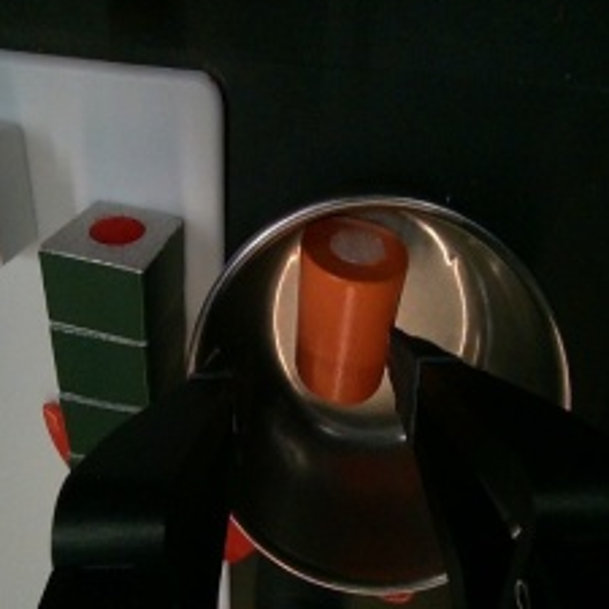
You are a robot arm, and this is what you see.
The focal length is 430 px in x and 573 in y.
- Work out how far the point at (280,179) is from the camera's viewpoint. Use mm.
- The point at (280,179) sits about 152 millimetres away.
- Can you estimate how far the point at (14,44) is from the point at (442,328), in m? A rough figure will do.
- I'd say 0.17 metres.
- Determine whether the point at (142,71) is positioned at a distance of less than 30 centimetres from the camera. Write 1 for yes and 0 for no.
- 1
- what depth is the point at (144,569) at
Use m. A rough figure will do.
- It's about 0.07 metres away.
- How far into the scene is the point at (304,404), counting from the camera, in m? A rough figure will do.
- Approximately 0.18 metres.
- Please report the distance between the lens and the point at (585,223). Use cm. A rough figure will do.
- 14 centimetres from the camera.
